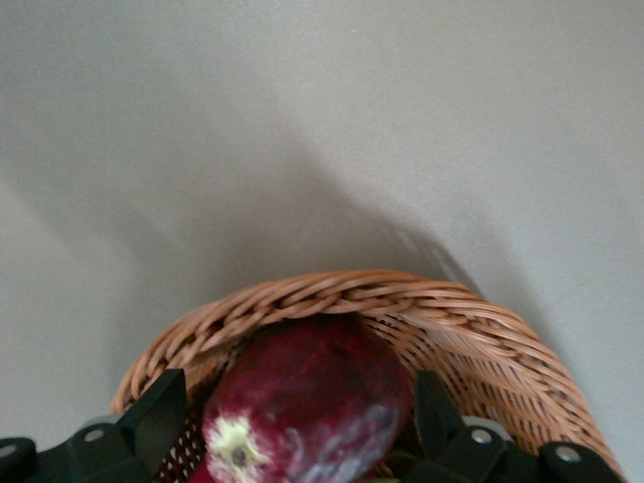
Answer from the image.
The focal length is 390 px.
My fingers vs the apple at pixel (307, 403): how far apart, left to right, in millimetres?
right by 3 millimeters
